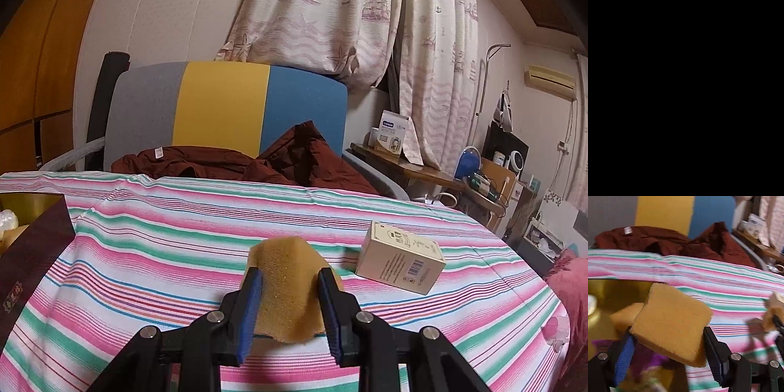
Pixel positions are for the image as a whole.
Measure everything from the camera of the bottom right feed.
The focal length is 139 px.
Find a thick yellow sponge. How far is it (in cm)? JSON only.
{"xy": [672, 322], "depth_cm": 10.5}
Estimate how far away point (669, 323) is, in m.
0.105
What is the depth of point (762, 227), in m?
1.002
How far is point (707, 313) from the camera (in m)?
0.116
